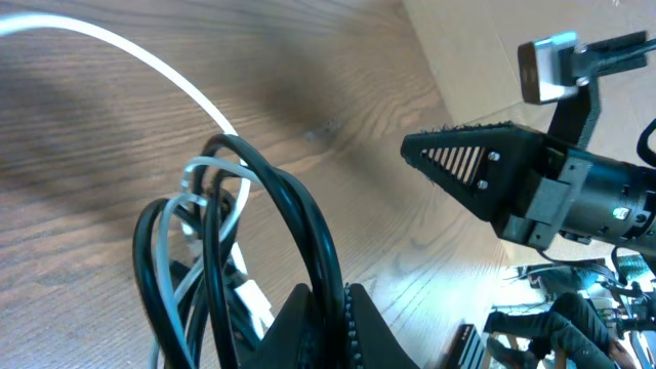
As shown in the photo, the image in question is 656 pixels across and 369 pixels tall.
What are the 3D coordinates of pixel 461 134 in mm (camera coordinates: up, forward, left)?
(35, 231, -91)

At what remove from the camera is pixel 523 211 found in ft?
0.673

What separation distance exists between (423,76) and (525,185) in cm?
66.6

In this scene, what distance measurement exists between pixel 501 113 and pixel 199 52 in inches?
27.74

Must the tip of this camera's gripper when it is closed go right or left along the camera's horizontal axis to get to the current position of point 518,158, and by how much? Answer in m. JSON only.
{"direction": "right", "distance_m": 0.122}

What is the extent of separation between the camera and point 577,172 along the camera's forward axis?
18.8 centimetres

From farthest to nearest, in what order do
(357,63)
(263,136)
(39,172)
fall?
(357,63) → (263,136) → (39,172)

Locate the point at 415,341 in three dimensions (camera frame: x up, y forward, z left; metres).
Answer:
(-0.243, 0.512, -0.132)

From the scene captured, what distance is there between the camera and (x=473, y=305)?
684mm

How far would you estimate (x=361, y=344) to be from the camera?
62 mm

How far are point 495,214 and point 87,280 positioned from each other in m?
0.296

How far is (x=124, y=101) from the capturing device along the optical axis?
294 mm

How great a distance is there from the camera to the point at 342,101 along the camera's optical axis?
537mm

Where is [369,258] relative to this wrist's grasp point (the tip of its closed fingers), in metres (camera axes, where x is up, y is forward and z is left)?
(-0.073, 0.387, -0.058)

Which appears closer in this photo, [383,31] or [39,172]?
[39,172]

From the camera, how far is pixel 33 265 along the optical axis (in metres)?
0.224

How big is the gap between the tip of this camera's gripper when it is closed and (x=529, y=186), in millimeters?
172

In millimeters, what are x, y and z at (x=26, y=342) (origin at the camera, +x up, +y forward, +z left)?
(-102, 212, 196)

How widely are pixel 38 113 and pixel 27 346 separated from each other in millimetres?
164

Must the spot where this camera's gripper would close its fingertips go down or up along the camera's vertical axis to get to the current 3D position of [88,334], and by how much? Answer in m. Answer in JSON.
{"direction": "down", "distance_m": 0.073}

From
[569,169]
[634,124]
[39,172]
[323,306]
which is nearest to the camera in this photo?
[323,306]

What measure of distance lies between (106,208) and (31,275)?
63 mm

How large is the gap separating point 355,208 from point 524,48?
1.020 feet

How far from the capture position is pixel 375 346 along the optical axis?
0.199 ft

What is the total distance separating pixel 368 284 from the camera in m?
0.468

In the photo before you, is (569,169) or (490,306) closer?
(569,169)

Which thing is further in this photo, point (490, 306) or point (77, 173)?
point (490, 306)
